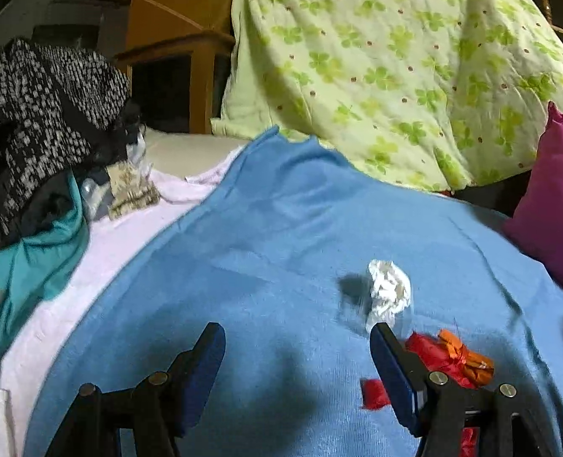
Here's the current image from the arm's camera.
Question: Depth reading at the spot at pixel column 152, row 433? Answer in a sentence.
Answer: In camera coordinates, the spot at pixel column 152, row 433 has a depth of 4.5 centimetres.

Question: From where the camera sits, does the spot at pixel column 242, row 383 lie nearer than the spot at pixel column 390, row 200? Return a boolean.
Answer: True

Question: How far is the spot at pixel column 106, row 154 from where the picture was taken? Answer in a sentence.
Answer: Looking through the camera, the spot at pixel column 106, row 154 is about 47.5 centimetres away.

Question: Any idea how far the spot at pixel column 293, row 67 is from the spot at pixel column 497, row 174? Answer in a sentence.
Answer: As the crow flies, the spot at pixel column 293, row 67 to the spot at pixel column 497, row 174 is 75.5 centimetres.

